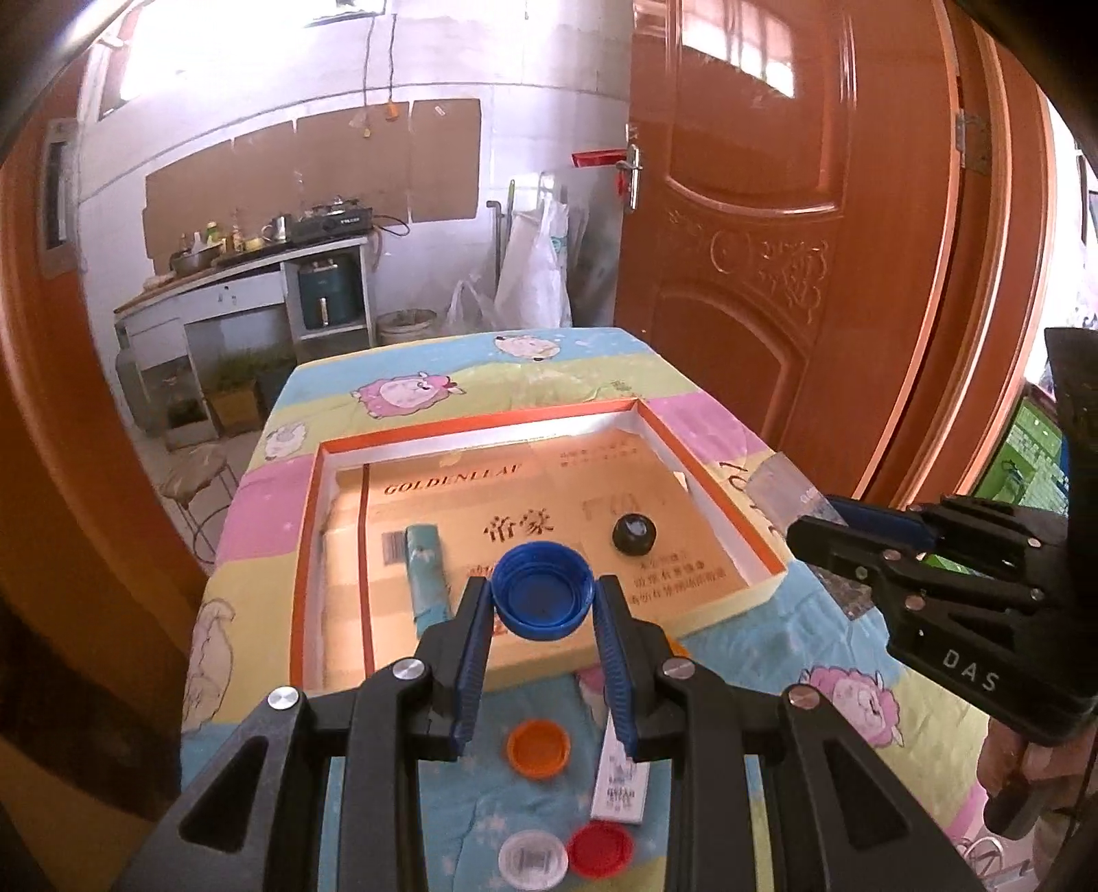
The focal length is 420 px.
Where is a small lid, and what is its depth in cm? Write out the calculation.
Location: (635, 531)
Edges: (612, 534), (655, 534)
Size in the image = 655 - 612 = 43 px
Real size ≈ 3.0 cm
Depth = focal length · real size / size in the image = 420 · 3.0 / 43 = 29.3 cm
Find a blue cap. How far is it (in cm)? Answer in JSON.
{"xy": [543, 583], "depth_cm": 12.2}
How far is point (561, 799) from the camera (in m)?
0.16
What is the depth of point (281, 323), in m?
1.51
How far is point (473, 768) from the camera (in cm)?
17.1
